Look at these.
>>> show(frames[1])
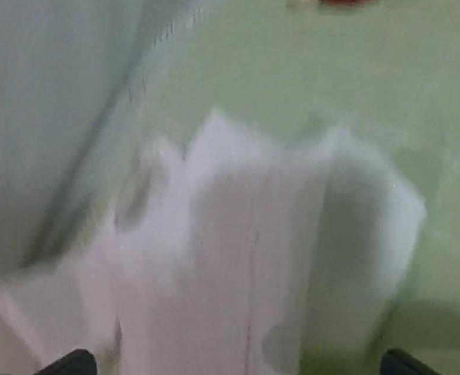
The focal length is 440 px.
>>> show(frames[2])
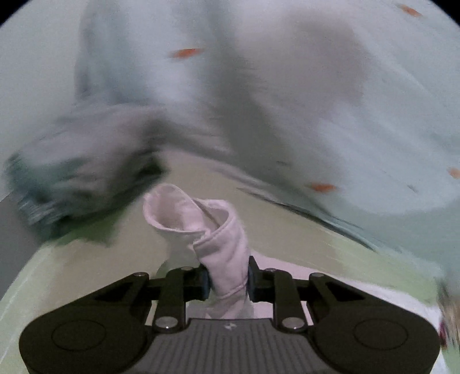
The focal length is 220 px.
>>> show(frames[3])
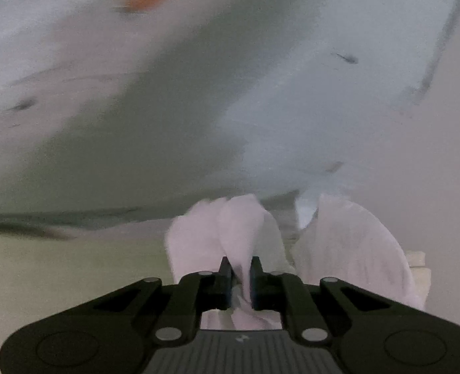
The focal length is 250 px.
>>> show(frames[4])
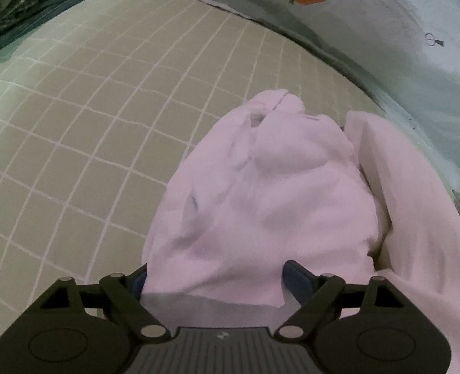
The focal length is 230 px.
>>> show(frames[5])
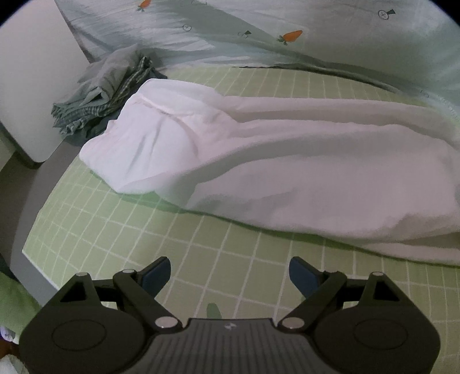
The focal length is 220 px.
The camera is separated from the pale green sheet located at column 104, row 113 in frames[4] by 0.19 m.
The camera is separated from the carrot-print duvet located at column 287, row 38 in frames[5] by 0.40 m.
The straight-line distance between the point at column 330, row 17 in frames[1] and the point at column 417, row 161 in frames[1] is 0.19 m.
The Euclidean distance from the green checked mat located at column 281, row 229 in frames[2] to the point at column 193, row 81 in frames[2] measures 0.41 m.
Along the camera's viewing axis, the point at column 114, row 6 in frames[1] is 0.55 m out.
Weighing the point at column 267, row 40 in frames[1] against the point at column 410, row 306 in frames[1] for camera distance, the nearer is the point at column 410, row 306 in frames[1].
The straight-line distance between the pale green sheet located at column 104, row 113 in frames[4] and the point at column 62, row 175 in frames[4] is 0.07 m.
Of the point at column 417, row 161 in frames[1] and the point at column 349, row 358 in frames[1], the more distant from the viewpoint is the point at column 417, row 161 in frames[1].
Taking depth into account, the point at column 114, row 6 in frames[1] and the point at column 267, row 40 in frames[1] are 0.25 m apart.
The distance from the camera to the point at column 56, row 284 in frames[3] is 0.28 m.
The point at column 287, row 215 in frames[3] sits 0.49 m from the camera.
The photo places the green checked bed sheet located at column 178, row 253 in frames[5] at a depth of 0.25 m.
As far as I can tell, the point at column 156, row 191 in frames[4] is 0.17 m from the camera.
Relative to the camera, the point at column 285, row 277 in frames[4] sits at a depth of 0.12 m.
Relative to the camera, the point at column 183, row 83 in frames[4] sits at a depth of 0.23 m.
